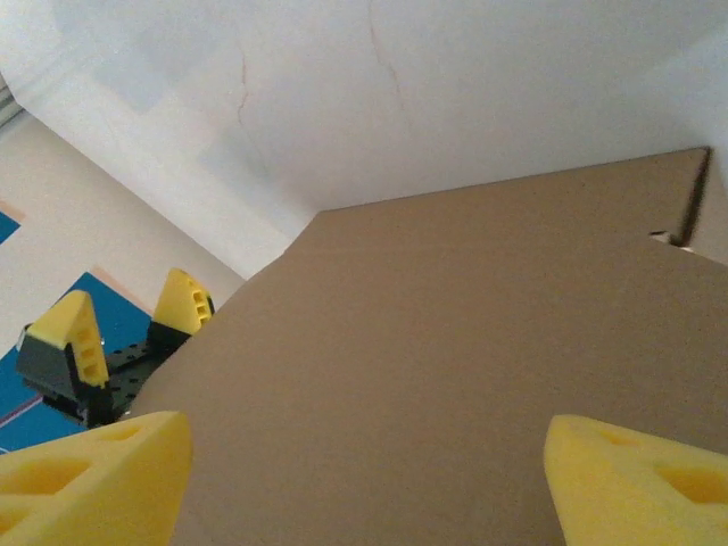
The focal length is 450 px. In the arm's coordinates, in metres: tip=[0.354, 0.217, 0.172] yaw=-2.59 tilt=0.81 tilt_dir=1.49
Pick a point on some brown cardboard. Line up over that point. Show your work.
Brown cardboard: at (582, 312)
Where the gripper would land: (605, 31)
Gap right in the image: about 0.039 m, ignoring height (the point only appears left of the landing spot because of the viewpoint)
Gap up in the image: about -0.047 m
Image right, in the arm's axes = (cos(yaw), sin(yaw)) = (cos(-2.59), sin(-2.59)) = (-0.852, -0.524)
Image up, in the arm's axes = (-sin(yaw), cos(yaw)) = (0.524, -0.852)
Move = gap right * image right + gap up * image up = 0.039 * (-0.852, -0.524) + (-0.047) * (0.524, -0.852) = (-0.058, 0.020) m
Target = tip + move = (0.354, 0.217) + (-0.058, 0.020) = (0.296, 0.237) m
Length of the move = sqrt((-0.058)^2 + 0.020^2) = 0.061 m
Lined up already (within 0.02 m)? 0.061 >= 0.02, so no
